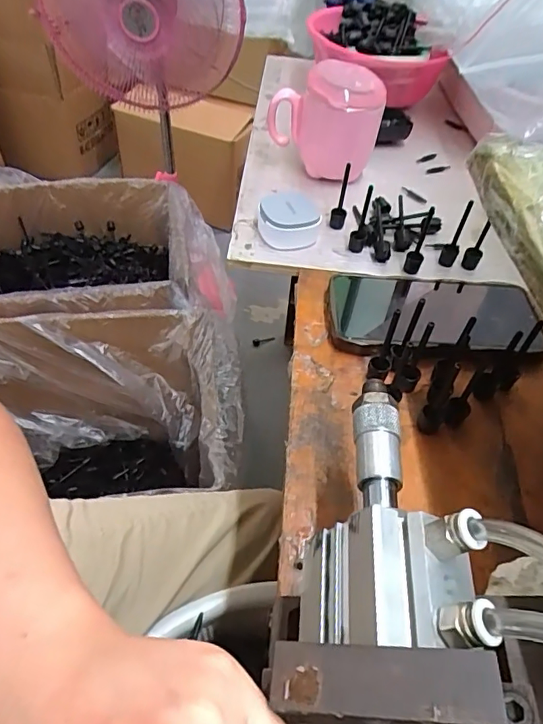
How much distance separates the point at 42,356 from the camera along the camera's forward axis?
0.772 meters

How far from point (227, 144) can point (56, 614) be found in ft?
4.776

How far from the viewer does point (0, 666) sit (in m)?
0.168

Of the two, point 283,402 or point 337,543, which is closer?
point 337,543

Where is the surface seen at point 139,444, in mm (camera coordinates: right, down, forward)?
(-258, 161, 986)

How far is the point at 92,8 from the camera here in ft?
2.750

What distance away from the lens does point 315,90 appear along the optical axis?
0.460 meters

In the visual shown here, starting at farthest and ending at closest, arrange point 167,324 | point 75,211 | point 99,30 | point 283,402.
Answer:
point 283,402
point 75,211
point 99,30
point 167,324

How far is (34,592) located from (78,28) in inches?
37.95

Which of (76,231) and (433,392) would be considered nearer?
(433,392)

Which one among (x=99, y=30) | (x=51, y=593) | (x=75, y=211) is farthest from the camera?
(x=75, y=211)

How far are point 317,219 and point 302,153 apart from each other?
135 mm

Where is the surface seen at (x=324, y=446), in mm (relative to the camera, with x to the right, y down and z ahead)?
(34, 55, 327)

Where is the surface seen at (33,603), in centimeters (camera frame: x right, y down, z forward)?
(-8.7, 8.9, 18.6)

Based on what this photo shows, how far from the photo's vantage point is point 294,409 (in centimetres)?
34.6

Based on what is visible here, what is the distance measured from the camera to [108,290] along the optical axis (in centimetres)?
78.6

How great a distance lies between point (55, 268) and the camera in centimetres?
96.8

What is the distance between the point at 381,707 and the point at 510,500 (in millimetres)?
194

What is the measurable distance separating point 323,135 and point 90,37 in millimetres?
616

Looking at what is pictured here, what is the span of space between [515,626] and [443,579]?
0.030 metres

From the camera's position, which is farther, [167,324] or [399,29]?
[167,324]

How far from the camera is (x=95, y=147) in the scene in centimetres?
168.7

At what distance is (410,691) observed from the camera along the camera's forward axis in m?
0.153
